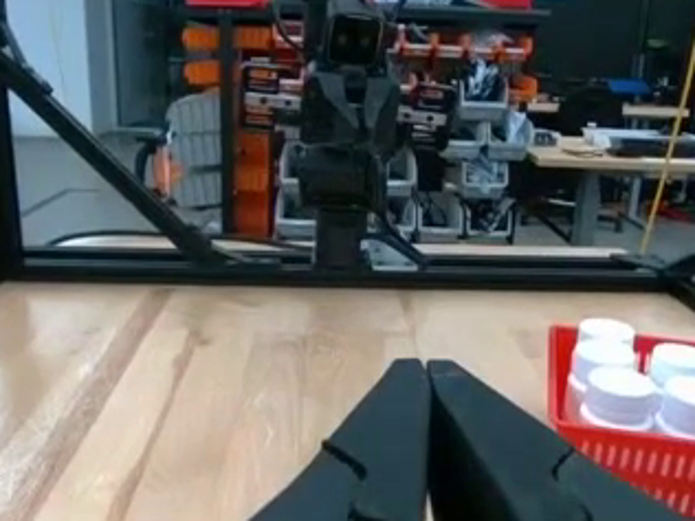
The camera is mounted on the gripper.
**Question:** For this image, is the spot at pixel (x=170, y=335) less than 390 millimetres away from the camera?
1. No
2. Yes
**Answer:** 1.

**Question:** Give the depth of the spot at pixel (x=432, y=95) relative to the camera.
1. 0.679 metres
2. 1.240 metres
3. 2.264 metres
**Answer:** 3.

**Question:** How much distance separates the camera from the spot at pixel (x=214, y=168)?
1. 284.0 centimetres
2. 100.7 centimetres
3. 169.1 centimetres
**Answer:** 1.

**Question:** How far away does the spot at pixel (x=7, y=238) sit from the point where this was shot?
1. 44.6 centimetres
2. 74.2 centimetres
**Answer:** 2.

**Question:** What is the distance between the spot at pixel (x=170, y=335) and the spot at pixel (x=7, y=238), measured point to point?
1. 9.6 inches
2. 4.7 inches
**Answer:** 1.

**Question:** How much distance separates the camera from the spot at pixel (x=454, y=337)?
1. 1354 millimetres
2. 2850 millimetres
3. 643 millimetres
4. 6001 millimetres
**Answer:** 3.

